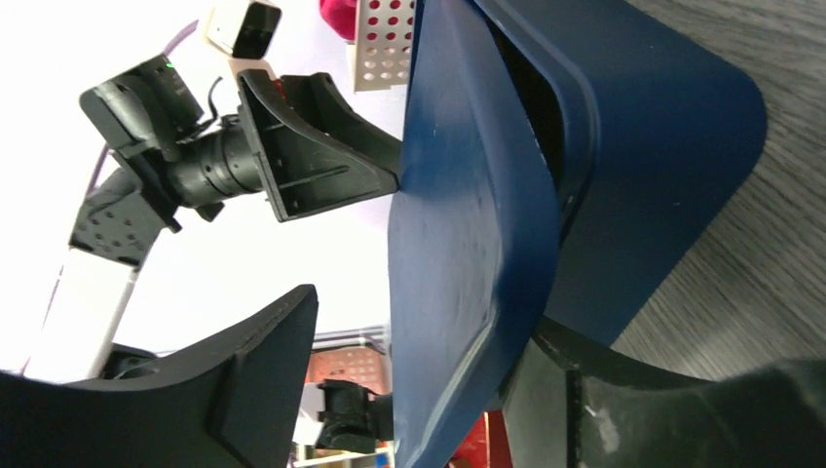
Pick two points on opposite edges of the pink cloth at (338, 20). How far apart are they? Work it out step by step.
Physical span ≈ 2.5 cm
Opposite edges: (323, 20), (356, 20)
Span in the image = 356 - 323 = 33 px
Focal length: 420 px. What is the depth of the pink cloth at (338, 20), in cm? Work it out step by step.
Distance from the camera = focal length · physical span / span in the image = 420 · 2.5 / 33 = 31.8 cm
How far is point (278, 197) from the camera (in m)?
0.28
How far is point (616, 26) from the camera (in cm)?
13.4
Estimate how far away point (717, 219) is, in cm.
13.0
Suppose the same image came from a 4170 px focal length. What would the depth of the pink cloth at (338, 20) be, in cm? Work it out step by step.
Distance from the camera = focal length · physical span / span in the image = 4170 · 2.5 / 33 = 315.9 cm
